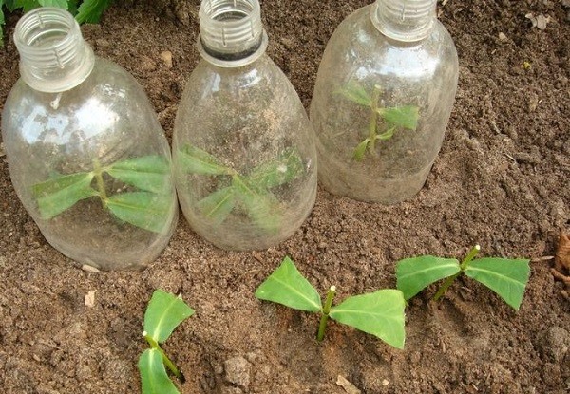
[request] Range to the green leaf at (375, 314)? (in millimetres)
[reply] Approx. 570 mm
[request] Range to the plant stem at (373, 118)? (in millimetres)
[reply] Approx. 615 mm
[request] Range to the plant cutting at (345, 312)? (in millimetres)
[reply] Approx. 574 mm
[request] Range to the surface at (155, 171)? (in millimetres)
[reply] Approx. 599 mm
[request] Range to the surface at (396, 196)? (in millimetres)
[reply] Approx. 647 mm
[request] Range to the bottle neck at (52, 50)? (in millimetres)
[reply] Approx. 525 mm
